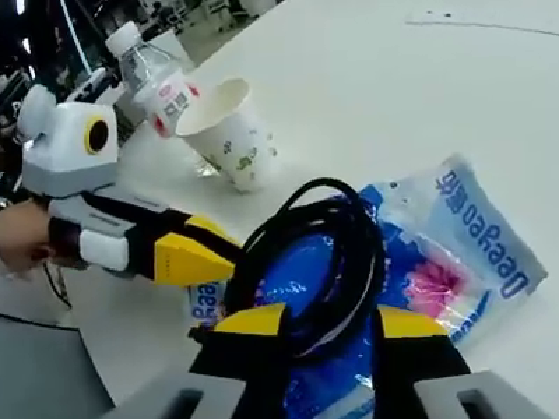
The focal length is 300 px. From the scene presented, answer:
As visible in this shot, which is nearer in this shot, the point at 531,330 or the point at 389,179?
the point at 531,330

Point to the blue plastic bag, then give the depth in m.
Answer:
[453, 257], 0.137 m

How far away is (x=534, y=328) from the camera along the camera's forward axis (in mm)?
102

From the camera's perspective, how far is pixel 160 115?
24.6 cm

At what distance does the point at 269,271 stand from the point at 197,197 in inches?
5.79

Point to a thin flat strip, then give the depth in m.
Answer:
(502, 21), 0.243 m

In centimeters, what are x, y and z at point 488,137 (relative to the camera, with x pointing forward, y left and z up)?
(17.8, -15.7, 5.2)

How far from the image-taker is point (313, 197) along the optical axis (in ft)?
0.74

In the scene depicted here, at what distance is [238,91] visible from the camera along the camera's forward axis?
230mm

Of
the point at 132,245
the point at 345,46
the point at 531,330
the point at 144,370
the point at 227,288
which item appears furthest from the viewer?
the point at 345,46

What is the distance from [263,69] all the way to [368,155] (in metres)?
0.28

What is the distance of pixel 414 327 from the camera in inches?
3.28

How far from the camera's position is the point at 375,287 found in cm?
12.5

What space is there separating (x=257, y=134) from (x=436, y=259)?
0.16 meters

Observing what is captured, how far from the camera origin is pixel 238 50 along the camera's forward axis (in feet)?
1.79

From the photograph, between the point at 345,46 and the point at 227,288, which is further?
the point at 345,46

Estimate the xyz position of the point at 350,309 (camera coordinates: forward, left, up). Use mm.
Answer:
(124, -30, -45)

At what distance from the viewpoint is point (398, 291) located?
0.450 ft

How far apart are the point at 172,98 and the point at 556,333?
0.33 meters
